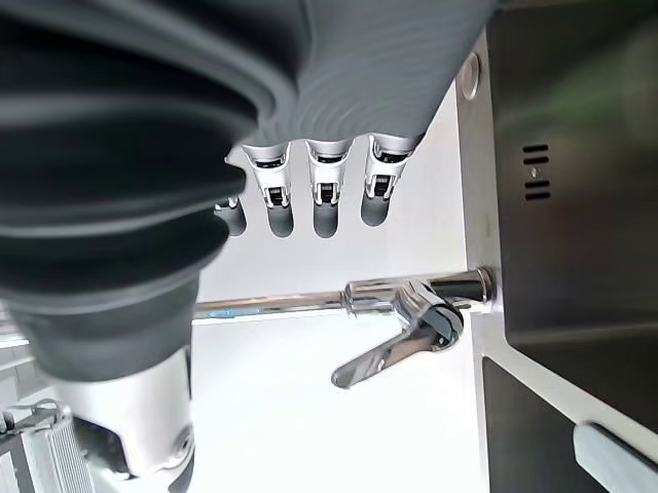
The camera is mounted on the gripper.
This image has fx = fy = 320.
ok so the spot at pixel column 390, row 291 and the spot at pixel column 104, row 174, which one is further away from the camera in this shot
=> the spot at pixel column 390, row 291
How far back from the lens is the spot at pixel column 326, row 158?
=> 0.136 m
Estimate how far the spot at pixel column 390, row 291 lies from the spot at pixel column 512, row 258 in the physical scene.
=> 0.096 m
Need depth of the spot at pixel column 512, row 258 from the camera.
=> 0.248 m
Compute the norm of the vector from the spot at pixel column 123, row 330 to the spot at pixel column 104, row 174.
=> 0.029 m
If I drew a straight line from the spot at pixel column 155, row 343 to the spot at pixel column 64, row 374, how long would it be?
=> 0.018 m
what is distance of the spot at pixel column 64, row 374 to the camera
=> 0.066 m
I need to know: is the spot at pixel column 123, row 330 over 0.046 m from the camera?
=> yes
